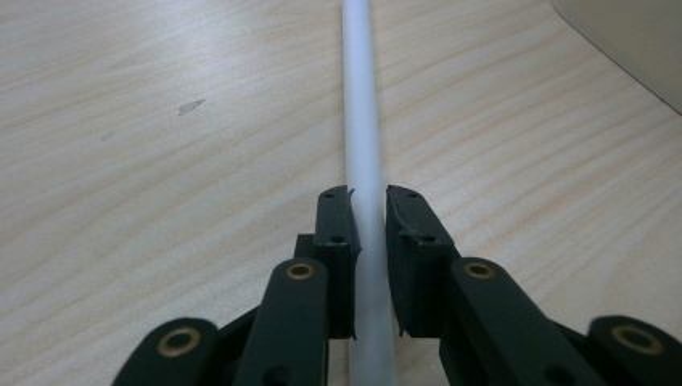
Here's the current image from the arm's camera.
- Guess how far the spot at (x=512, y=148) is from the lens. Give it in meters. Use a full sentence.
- The spot at (x=512, y=148) has a depth from the camera of 0.131 m.
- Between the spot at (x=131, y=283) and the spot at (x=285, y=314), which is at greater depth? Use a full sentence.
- In this photo, of the spot at (x=131, y=283) and the spot at (x=285, y=314), the more distant one is the spot at (x=131, y=283).
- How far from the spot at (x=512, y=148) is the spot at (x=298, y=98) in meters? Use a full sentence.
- The distance from the spot at (x=298, y=98) to the spot at (x=512, y=148) is 0.085 m.
